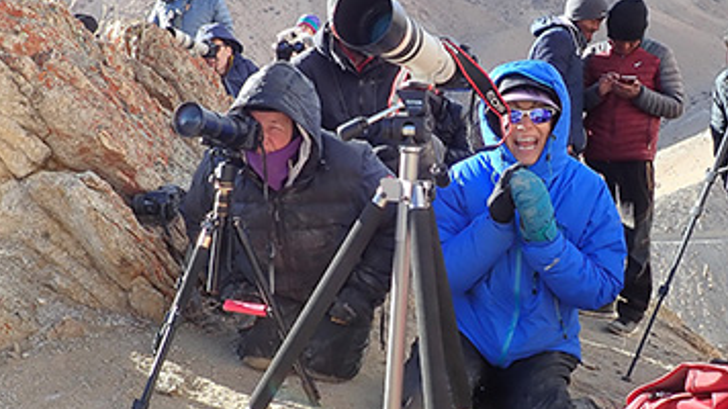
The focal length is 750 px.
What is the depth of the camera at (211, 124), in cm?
311.1
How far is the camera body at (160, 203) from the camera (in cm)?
439.5
